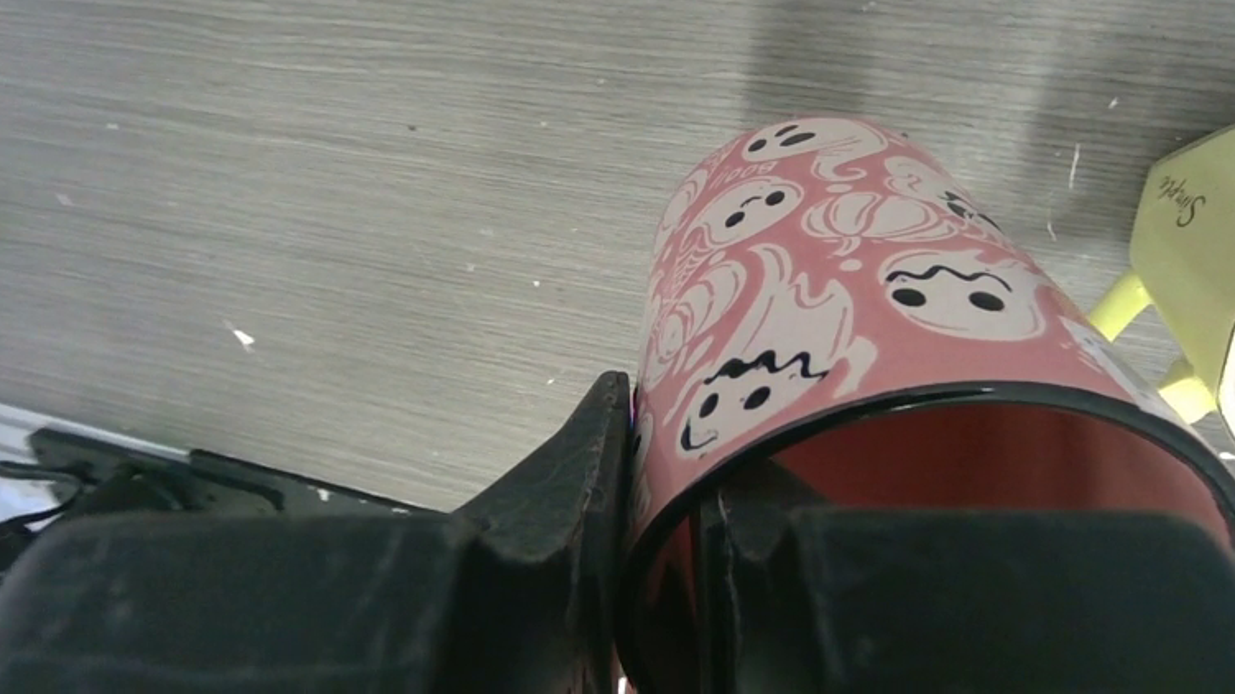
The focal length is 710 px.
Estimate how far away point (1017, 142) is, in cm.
26.5
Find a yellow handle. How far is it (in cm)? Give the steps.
Pixel: (1197, 402)
Edges: (1168, 369), (1203, 416)
Size in pixels = √((1203 - 1168)² + (416 - 369)²) = 59 px
Actual size ≈ 1.5 cm
Distance from the camera = focal length × actual size / size in pixels = 710 × 1.5 / 59 = 18.1 cm
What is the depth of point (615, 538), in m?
0.10
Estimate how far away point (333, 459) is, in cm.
44.3
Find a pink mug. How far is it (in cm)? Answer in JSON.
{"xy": [874, 356], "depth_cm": 8.9}
